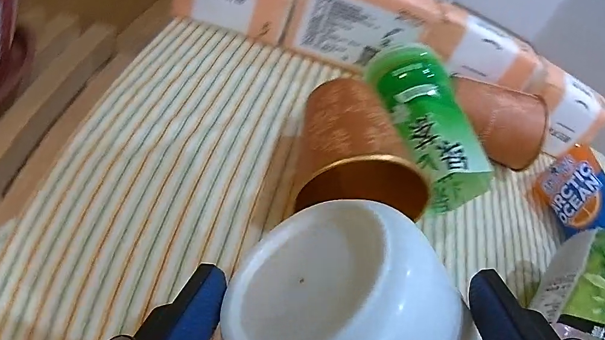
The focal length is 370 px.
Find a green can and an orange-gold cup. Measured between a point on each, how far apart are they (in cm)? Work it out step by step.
Green can: at (411, 81), depth ≈ 24.8 cm
Orange-gold cup: at (354, 155), depth ≈ 17.1 cm
Offset in the image plane ≈ 6.7 cm
Depth offset = 24.8 − 17.1 = 7.7 cm
Straight-line distance = √(offset in the image plane² + depth offset²) = √(6.7² + 7.7²) = 10.2 cm
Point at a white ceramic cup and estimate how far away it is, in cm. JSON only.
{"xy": [347, 326], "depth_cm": 8.3}
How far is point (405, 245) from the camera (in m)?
0.10
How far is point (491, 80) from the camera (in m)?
0.32
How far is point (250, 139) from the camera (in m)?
0.24
